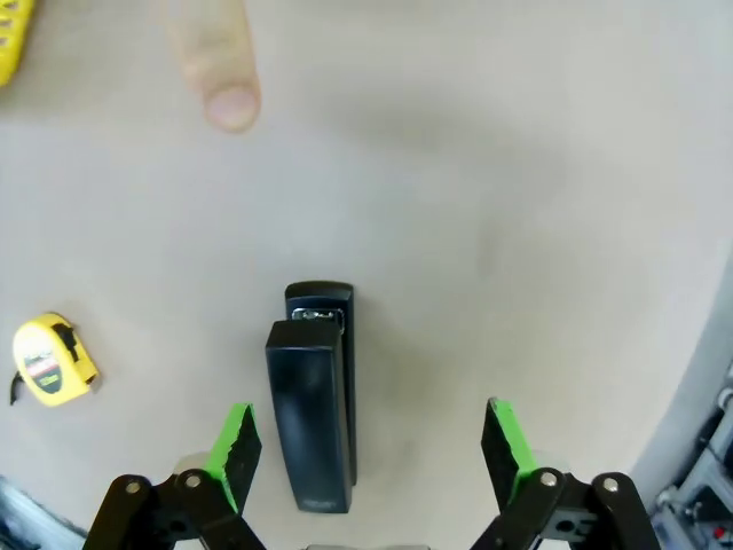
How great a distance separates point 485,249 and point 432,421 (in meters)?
0.096

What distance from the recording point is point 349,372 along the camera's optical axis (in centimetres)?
20.1

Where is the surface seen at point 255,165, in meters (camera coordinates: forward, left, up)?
(0.186, 0.052, 0.056)

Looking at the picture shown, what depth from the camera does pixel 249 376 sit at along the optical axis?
21.5cm

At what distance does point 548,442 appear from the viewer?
0.217 m

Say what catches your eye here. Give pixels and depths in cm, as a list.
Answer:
- stapler (312,414): 16.2 cm

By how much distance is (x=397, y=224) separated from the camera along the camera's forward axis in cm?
19.0

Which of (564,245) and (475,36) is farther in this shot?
(564,245)

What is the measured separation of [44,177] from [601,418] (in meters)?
0.365

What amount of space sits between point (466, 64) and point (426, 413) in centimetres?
17.5

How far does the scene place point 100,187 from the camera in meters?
0.192

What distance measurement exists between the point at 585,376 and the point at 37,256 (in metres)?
0.337

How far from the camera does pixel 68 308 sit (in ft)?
0.702

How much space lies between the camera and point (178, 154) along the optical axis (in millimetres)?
186

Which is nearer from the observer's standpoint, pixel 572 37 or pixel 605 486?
pixel 605 486

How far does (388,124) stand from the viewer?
0.178 m

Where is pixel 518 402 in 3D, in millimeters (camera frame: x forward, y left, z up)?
(211, -82, -64)

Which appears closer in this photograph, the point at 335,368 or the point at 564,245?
the point at 335,368
